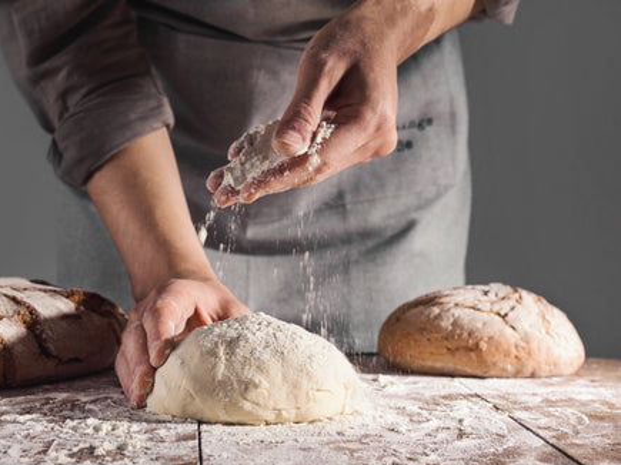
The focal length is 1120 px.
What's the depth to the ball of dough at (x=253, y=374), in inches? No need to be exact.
The ball of dough at (x=253, y=374) lies at roughly 39 in from the camera.
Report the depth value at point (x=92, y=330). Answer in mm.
The range from the camera to point (x=92, y=330) is 1197 mm.
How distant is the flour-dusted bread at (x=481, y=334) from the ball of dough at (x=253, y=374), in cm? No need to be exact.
The actual distance between the ball of dough at (x=253, y=374) and the flour-dusted bread at (x=481, y=334) is close to 32 cm.
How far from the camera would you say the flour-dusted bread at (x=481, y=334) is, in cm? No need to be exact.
The flour-dusted bread at (x=481, y=334) appears at a camera distance of 119 cm.
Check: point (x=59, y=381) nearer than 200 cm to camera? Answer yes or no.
yes
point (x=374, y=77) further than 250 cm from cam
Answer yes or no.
no
